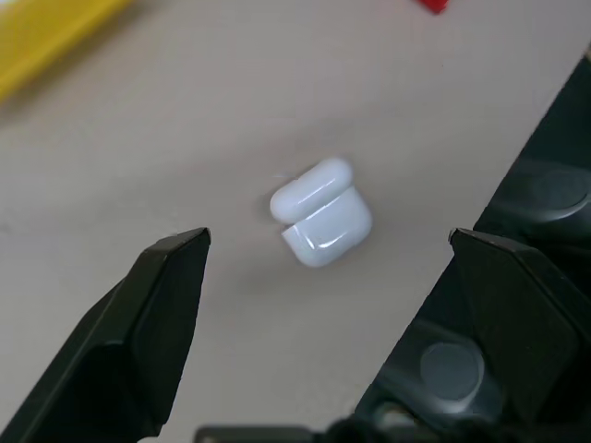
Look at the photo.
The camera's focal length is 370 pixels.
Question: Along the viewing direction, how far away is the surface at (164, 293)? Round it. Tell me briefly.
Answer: From the viewpoint of this photo, the surface at (164, 293) is 7 cm away.

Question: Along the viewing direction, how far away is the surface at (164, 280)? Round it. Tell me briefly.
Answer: From the viewpoint of this photo, the surface at (164, 280) is 7 cm away.

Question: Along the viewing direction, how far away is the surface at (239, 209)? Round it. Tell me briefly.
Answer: From the viewpoint of this photo, the surface at (239, 209) is 20 cm away.

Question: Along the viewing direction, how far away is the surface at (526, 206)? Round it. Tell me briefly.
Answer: From the viewpoint of this photo, the surface at (526, 206) is 40 cm away.

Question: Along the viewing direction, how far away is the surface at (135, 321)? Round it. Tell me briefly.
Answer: From the viewpoint of this photo, the surface at (135, 321) is 6 cm away.

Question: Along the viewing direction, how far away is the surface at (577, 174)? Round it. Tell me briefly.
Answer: From the viewpoint of this photo, the surface at (577, 174) is 39 cm away.

